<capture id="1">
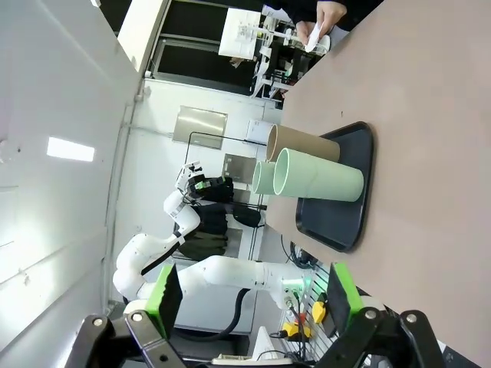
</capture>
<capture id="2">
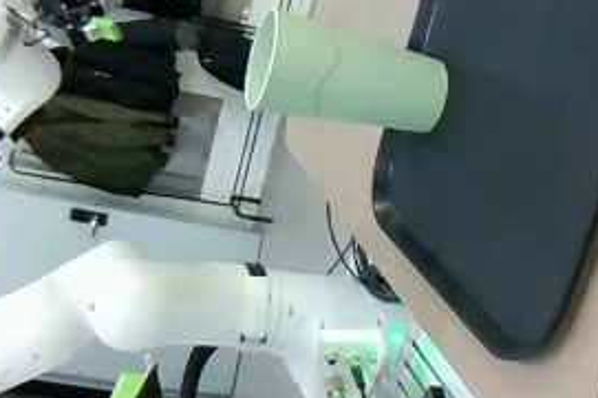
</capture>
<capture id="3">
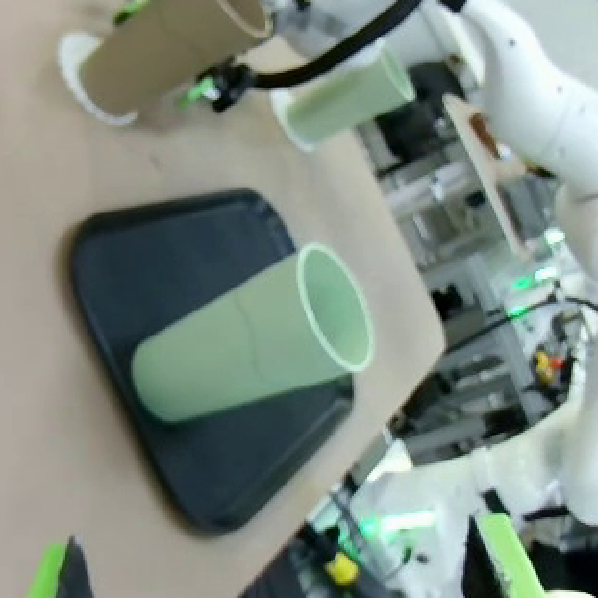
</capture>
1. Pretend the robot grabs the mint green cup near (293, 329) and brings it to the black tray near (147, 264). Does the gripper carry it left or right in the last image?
Left.
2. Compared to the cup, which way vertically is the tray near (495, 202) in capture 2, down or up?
Down.
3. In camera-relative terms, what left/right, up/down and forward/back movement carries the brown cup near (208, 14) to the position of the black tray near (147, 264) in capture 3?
51 millimetres to the left; 188 millimetres down; 65 millimetres forward.
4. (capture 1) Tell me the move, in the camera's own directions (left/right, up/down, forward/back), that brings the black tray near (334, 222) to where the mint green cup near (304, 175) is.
97 millimetres to the left; 94 millimetres up; 126 millimetres back.
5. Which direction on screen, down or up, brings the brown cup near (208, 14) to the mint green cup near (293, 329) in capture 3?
Down.
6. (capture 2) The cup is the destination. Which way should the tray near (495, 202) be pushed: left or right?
Left.
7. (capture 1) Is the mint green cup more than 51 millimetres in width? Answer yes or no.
Yes.
